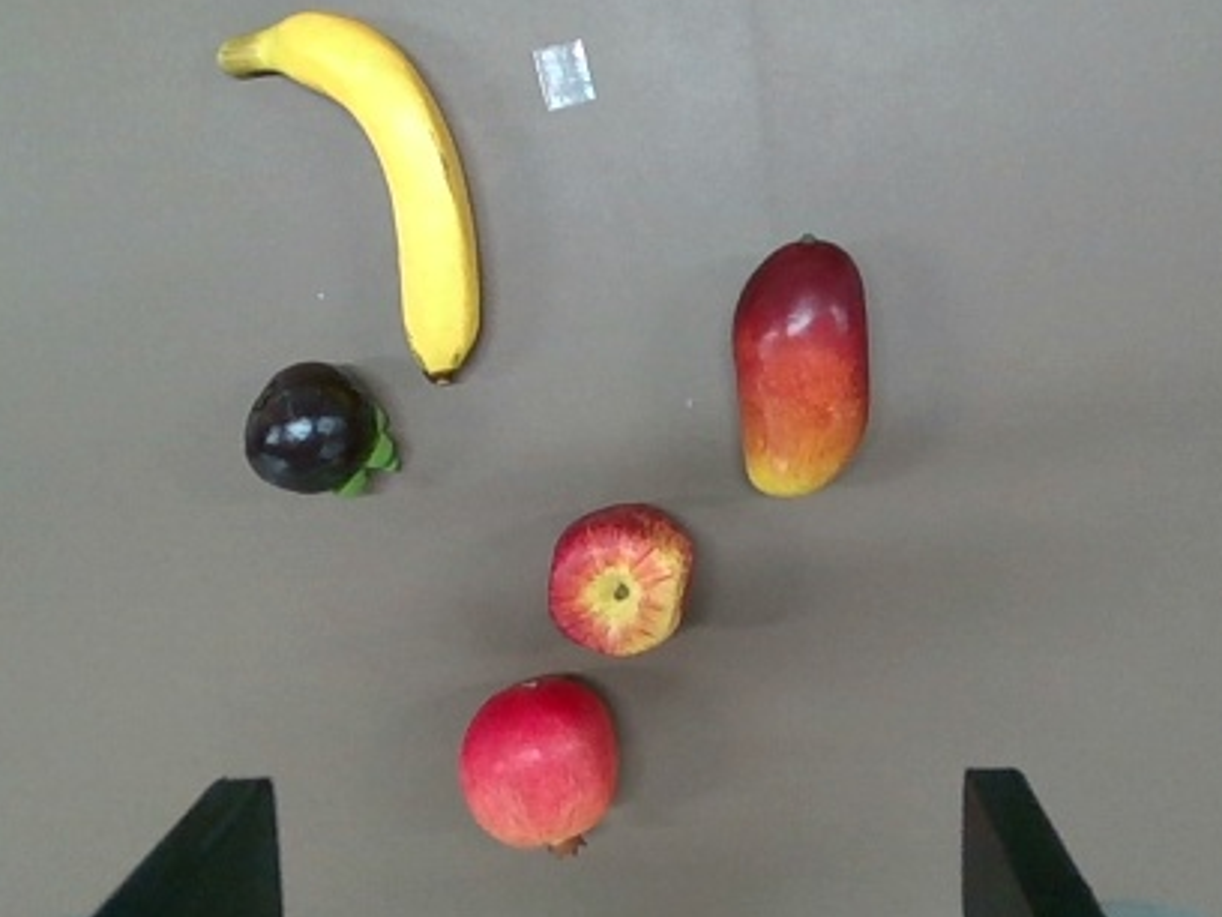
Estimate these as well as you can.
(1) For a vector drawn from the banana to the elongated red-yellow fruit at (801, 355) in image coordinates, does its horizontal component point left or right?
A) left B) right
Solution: B
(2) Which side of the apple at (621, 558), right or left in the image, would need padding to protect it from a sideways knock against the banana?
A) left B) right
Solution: A
